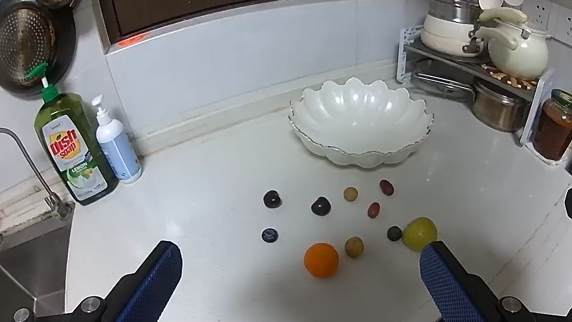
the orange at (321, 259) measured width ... 45 mm
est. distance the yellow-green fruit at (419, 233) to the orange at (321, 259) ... 133 mm
